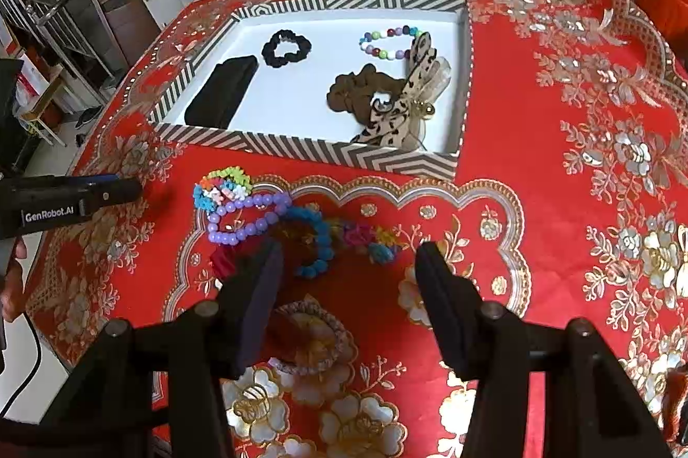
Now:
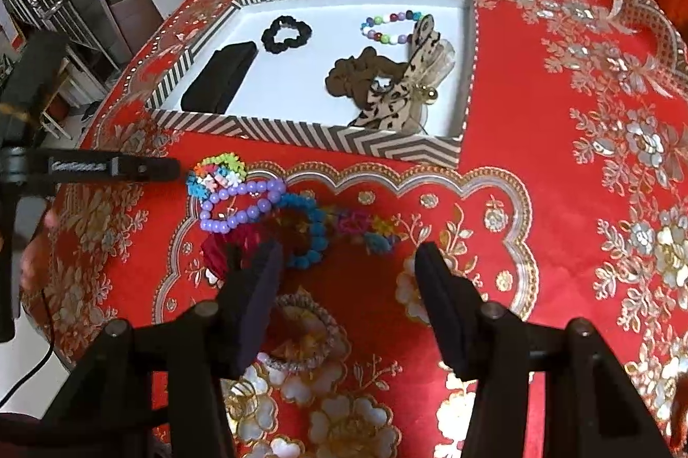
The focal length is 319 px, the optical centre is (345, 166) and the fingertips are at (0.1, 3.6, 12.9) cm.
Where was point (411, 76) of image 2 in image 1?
[409, 92]
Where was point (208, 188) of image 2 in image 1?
[214, 201]
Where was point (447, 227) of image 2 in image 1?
[445, 237]
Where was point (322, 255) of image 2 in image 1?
[328, 264]
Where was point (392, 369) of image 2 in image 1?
[396, 370]
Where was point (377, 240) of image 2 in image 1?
[380, 250]
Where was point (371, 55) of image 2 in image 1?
[370, 71]
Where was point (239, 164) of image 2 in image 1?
[244, 178]
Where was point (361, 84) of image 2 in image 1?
[361, 100]
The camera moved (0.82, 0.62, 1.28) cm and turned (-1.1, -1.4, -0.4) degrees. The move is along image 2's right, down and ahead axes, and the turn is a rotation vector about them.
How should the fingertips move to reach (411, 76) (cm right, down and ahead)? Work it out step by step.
Same point in image 1: (409, 92)
Lens distortion: too large to triangulate
Depth ≈ 25.4 cm
Right of the camera ≈ 5.5 cm
Down from the camera ≈ -7.5 cm
Offset = (right, down, depth) − fingertips = (5.5, -7.5, 25.4) − (0.1, 3.6, 12.9) = (5.4, -11.1, 12.5) cm
Between the fingers? no
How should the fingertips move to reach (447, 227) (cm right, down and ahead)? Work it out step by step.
Same point in image 1: (445, 237)
Lens distortion: small
Without the rotation = (445, 237) rotated by (1.1, 1.4, 0.4) degrees = (453, 232)
Parallax in x = 453 − 447 = 6 px, too small to triangulate
Depth ≈ 20.2 cm
Right of the camera ≈ 6.8 cm
Down from the camera ≈ 4.1 cm
Offset = (right, down, depth) − fingertips = (6.8, 4.1, 20.2) − (0.1, 3.6, 12.9) = (6.7, 0.5, 7.3) cm
Between the fingers? no
